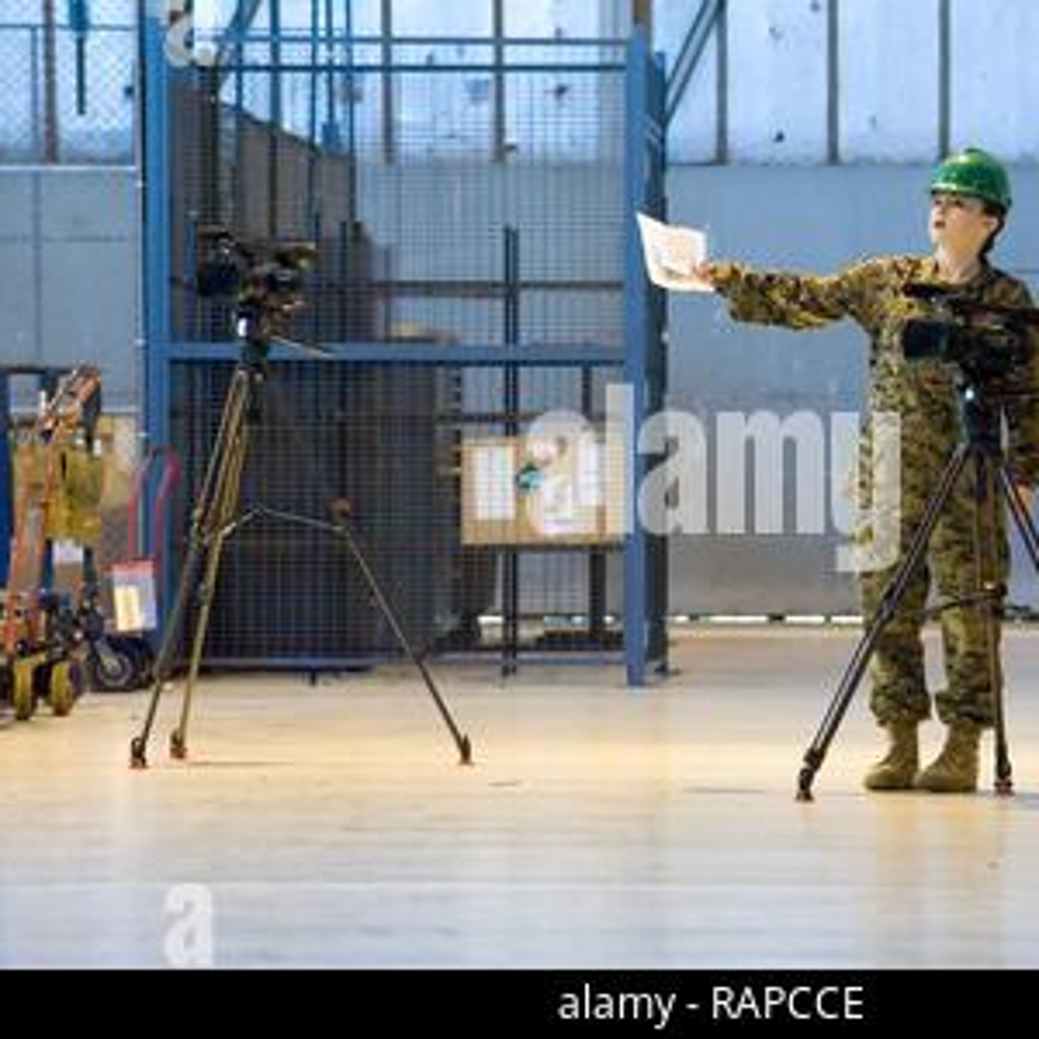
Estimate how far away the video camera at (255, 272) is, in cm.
1863.8
